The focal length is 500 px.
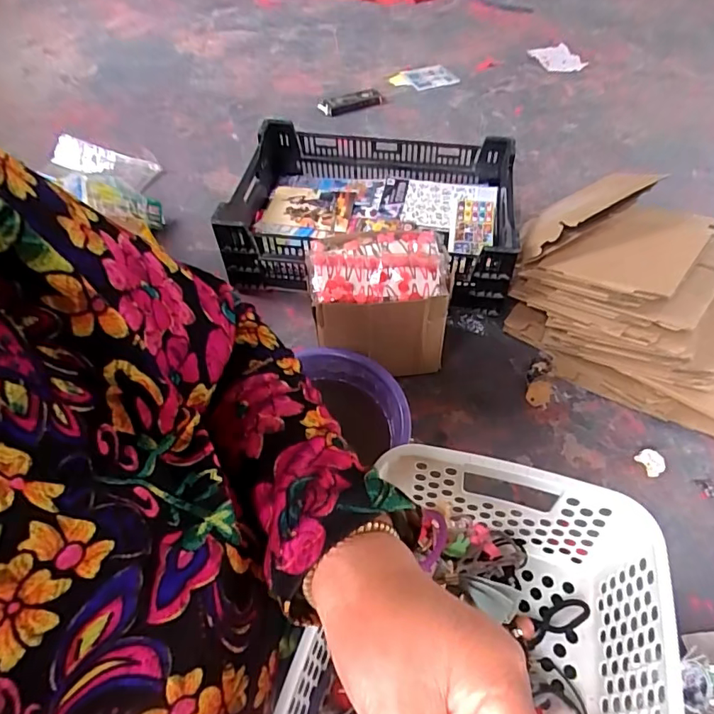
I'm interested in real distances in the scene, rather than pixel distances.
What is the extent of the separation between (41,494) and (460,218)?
3.592ft

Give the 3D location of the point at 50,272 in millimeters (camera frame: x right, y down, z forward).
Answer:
(-99, -28, 166)

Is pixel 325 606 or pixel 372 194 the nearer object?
pixel 325 606

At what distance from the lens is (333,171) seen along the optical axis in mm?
1317

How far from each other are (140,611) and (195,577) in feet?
0.077

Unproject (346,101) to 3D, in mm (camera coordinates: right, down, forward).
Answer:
(-32, -851, 1648)

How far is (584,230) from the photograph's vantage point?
0.920 meters

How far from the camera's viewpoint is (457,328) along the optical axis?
3.444 feet

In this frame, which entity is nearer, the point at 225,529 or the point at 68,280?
the point at 68,280

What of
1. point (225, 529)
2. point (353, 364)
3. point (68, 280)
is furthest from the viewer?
point (353, 364)

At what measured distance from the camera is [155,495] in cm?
22.0

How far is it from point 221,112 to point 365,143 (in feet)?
2.231

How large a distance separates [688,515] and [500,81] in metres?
1.566

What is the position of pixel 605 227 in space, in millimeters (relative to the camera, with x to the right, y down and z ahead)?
(472, -247, 922)

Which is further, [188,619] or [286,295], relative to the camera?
[286,295]

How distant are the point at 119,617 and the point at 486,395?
2.648 ft

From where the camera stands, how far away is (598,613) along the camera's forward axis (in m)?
0.351

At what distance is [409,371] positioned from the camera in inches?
39.10

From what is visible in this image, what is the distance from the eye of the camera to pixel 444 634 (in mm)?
184

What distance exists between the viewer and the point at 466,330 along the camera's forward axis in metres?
1.044

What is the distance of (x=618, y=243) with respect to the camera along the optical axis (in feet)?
2.972

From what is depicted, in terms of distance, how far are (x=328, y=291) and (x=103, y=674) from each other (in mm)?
658

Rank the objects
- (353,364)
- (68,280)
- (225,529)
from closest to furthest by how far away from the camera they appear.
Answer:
1. (68,280)
2. (225,529)
3. (353,364)
